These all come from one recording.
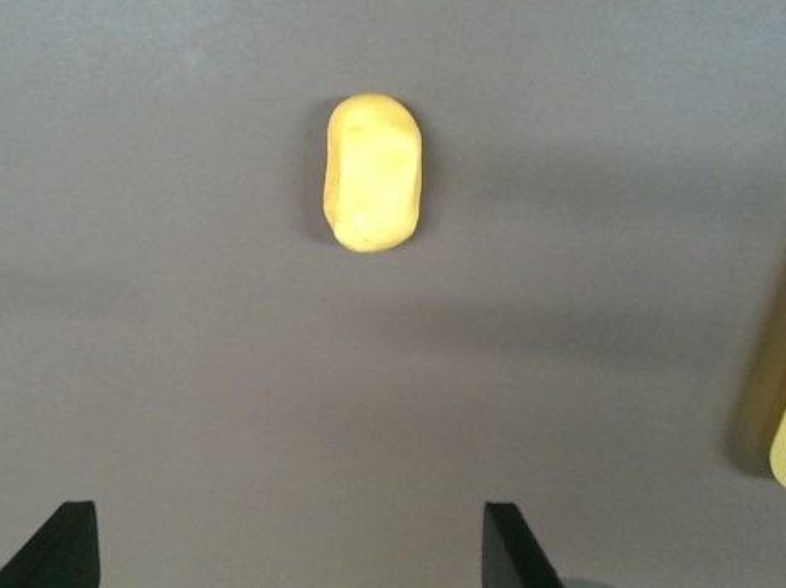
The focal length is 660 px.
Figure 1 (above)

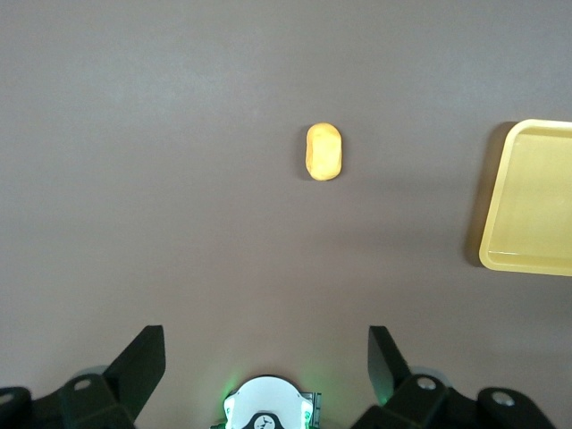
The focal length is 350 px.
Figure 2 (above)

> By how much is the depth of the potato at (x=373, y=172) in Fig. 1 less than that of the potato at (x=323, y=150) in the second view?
18.7 centimetres
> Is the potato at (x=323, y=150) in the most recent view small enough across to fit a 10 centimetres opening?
Yes
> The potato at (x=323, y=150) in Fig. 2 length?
9.3 centimetres
